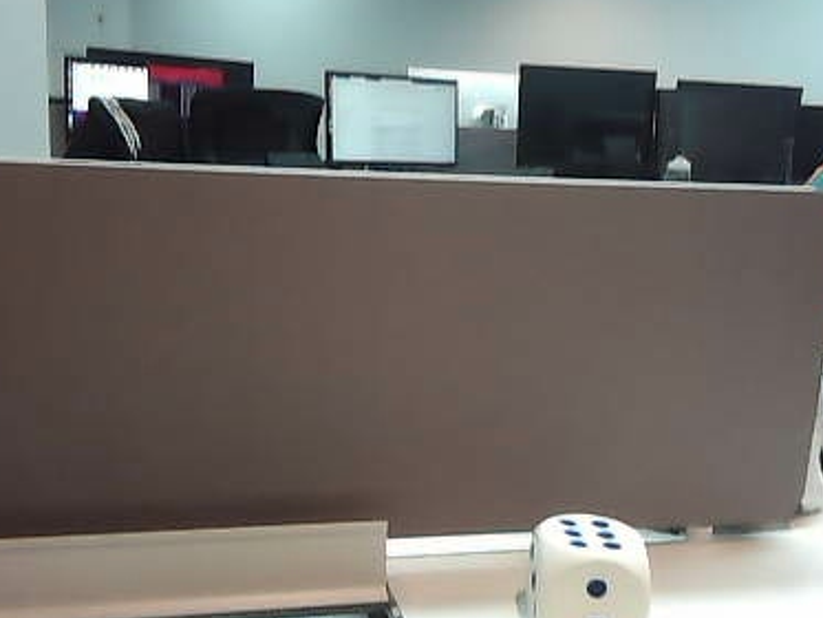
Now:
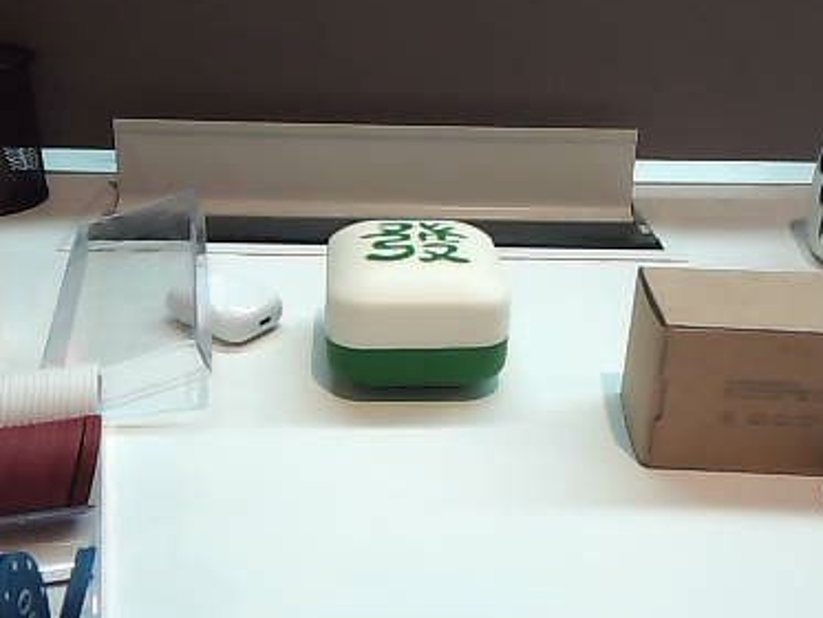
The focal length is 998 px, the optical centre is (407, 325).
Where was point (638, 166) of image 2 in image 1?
[391, 545]
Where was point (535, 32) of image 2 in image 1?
[295, 443]
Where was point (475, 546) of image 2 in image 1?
out of view
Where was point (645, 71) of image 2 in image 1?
[389, 469]
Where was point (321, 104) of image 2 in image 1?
[107, 512]
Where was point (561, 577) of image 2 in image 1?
out of view
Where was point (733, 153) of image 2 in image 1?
[468, 528]
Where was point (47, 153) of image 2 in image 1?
out of view
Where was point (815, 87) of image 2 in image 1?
[526, 473]
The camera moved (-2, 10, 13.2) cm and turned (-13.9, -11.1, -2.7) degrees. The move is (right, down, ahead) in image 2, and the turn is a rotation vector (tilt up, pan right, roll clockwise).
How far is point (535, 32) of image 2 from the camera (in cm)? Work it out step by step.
Same point in image 1: (295, 443)
Lens distortion: small
Without the rotation = (295, 443) rotated by (13.9, 11.1, 2.7) degrees = (490, 198)
Shift in y = 198 − 32 = 166 px
Pixels from centre = 198 − 325 = -127 px
Depth = (focal length × move down − pixels from centre × move ahead) ÷ shift = (998 × 10 − (-127) × 13.2) ÷ 166 = (9980 − (-1676.4)) ÷ 166 = 11656.4 ÷ 166 = 70.2 cm
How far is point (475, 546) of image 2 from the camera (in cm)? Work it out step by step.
Same point in image 1: out of view, so can't triangulate
Depth ≈ 37.7 cm
